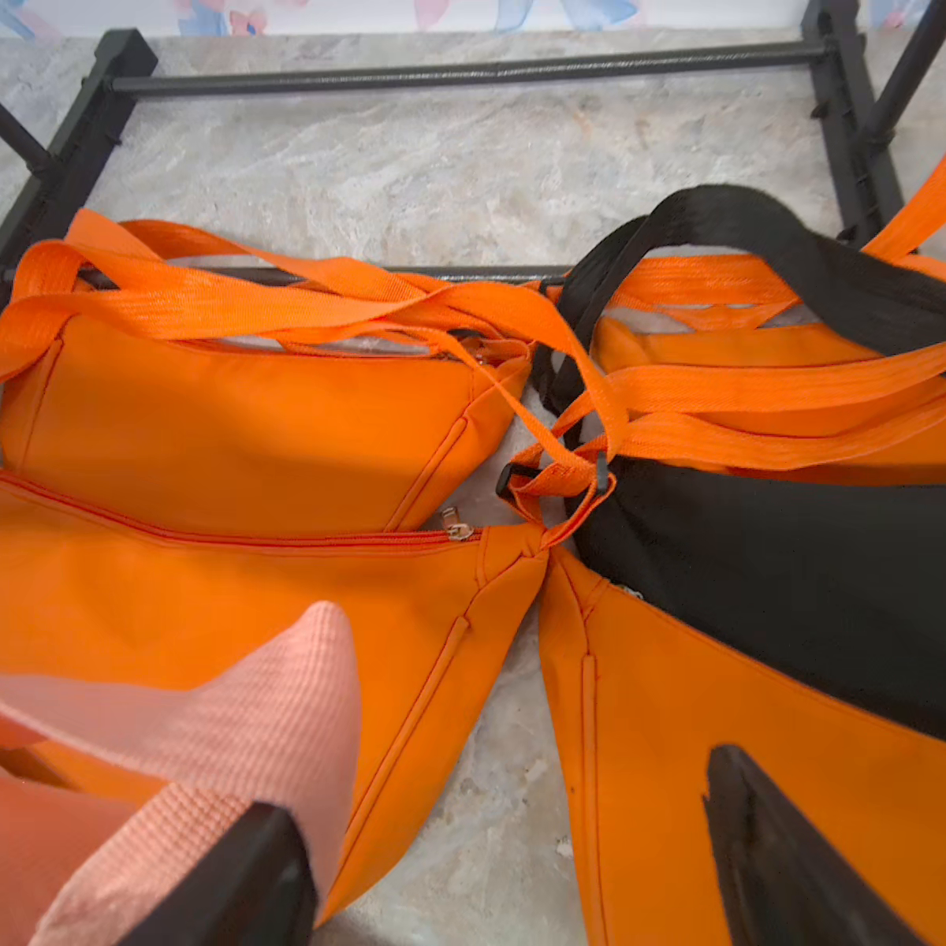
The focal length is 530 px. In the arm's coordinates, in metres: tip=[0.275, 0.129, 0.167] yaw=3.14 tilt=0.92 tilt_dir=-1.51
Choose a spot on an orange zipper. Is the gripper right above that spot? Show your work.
Orange zipper: at (378, 540)
Going straight down, the gripper lands at: (562, 761)
Gap right in the image ≈ -0.084 m
Gap up in the image ≈ 0.085 m
Image right, in the arm's axes = (cos(yaw), sin(yaw)) = (cos(3.14), sin(3.14)) = (-1.000, 0.002)
Image up, in the arm's axes = (-sin(yaw), cos(yaw)) = (-0.002, -1.000)
Move = gap right × image right + gap up × image up = -0.084 × (-1.000, 0.002) + 0.085 × (-0.002, -1.000) = (0.084, -0.085) m
Target = tip + move = (0.275, 0.129) + (0.084, -0.085) = (0.359, 0.044) m
Length of the move = √(0.084² + (-0.085)²) = 0.120 m
Lined up (within 0.02 m)? 0.120 ≥ 0.02, so no
